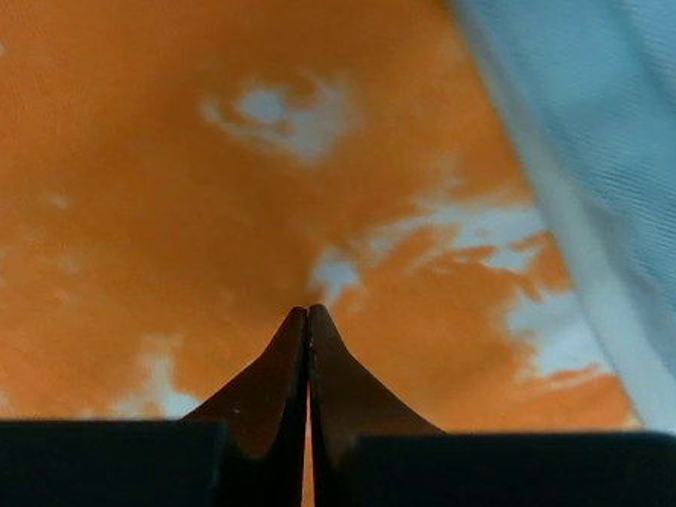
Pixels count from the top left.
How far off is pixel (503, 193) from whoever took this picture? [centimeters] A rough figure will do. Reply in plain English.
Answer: The z-distance from the camera to pixel (503, 193) is 16 cm.
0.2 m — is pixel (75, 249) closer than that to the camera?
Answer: Yes
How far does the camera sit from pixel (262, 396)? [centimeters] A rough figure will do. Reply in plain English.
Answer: The range from the camera to pixel (262, 396) is 9 cm.
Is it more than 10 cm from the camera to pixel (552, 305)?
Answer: Yes
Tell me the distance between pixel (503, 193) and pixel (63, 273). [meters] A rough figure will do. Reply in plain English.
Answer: distance from pixel (503, 193) to pixel (63, 273) is roughly 0.11 m
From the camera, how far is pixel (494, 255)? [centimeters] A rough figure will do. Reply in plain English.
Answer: The depth of pixel (494, 255) is 17 cm.
